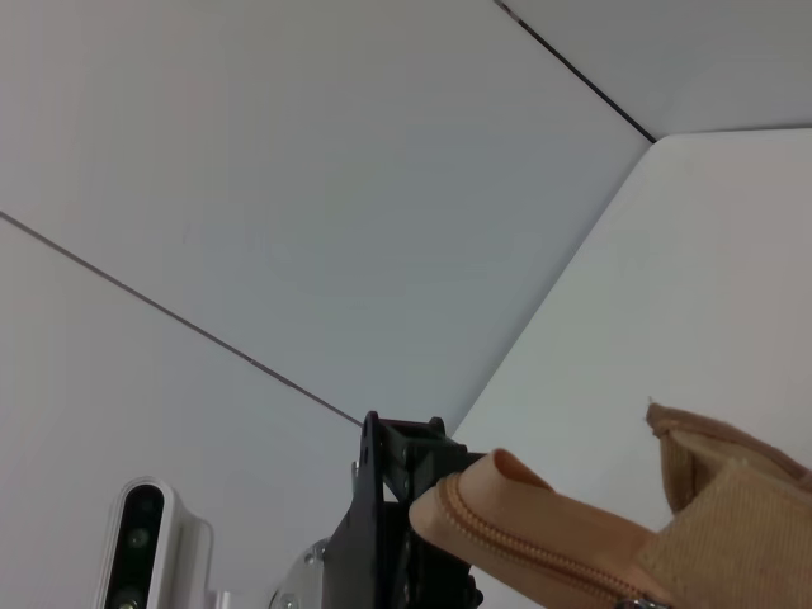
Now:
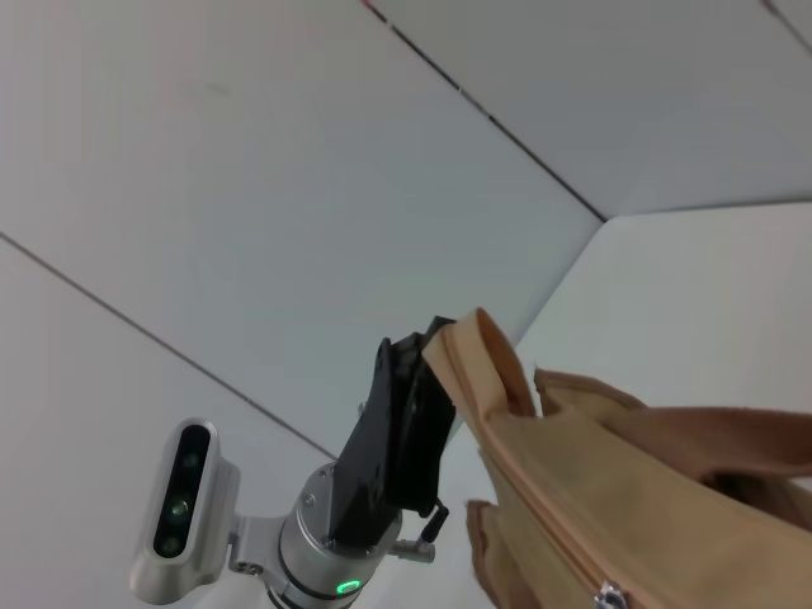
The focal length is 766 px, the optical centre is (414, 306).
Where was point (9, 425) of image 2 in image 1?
out of view
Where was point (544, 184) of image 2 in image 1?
[584, 99]
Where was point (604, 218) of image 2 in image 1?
[653, 138]
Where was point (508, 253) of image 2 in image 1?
[541, 182]
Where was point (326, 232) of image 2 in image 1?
[331, 167]
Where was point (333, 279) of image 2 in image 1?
[341, 221]
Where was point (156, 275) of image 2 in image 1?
[137, 225]
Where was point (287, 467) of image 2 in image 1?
[299, 432]
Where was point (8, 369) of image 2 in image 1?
out of view
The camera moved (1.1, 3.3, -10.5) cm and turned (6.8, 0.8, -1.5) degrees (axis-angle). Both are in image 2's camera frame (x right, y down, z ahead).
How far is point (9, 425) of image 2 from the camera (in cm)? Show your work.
Match in image 1: out of view, so can't triangulate
Estimated depth: about 74.4 cm
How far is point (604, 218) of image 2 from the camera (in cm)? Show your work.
Match in image 1: (653, 138)
Lens distortion: small
Without the rotation = (653, 138) rotated by (-6.8, -0.8, 1.5) degrees = (640, 238)
Shift in x = 640 - 604 = 36 px
Pixels from centre = 640 - 414 = 226 px
Depth = (focal length * move right - pixels from centre * move ahead) / shift = (766 * 1.1 - 226 * (-10.5)) / 36 = (842.6 - (-2373)) / 36 = 3215.6 / 36 = 89.3 cm
